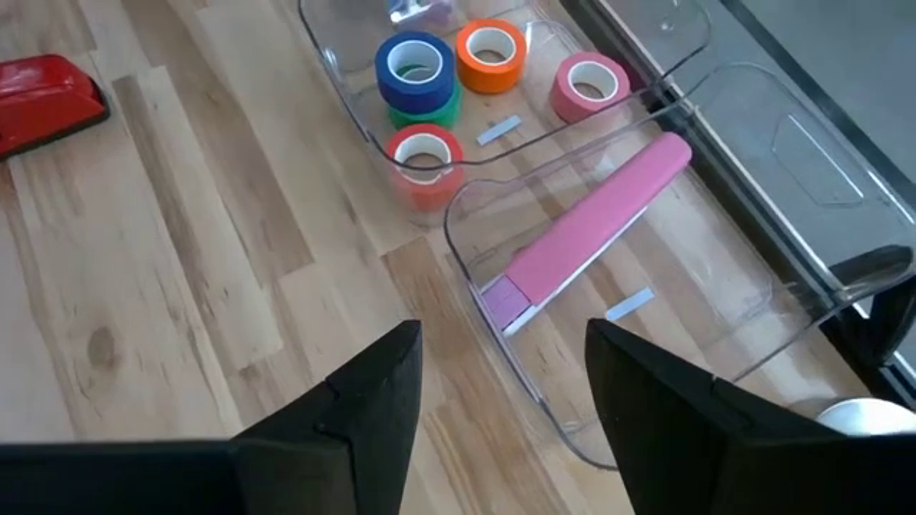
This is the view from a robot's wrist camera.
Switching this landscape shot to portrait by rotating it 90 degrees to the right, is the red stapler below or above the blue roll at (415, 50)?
Above.
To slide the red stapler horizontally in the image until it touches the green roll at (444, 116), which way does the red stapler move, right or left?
Right.
